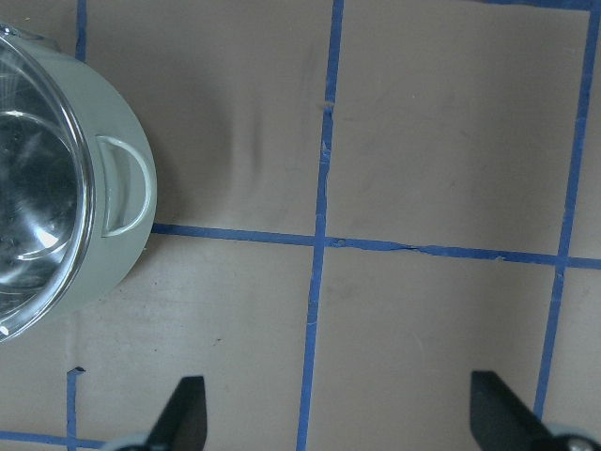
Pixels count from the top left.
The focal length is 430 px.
Q: what depth is point (135, 258) at
I need it in inches. Number only.
A: 14.8
Q: What's the camera depth reading for point (143, 280) (inches)? Number only.
A: 17.1
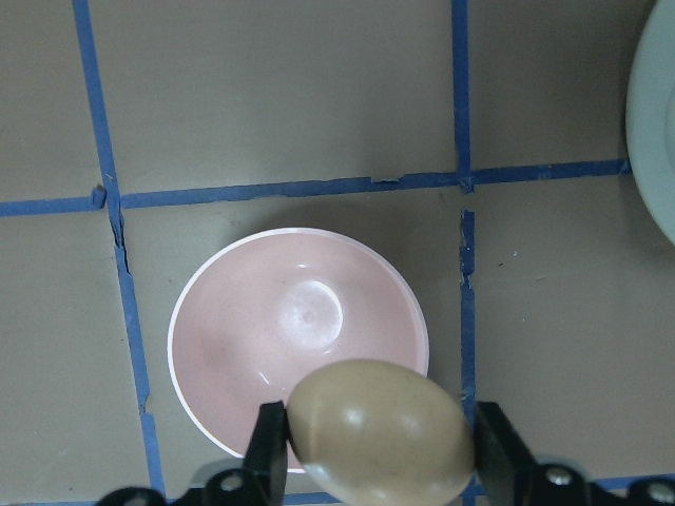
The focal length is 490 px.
Q: what depth is point (164, 421) at
I need it in inches. Number only.
A: 14.1
Q: What's the camera depth reading for point (99, 440) (inches)? Number only.
A: 14.0
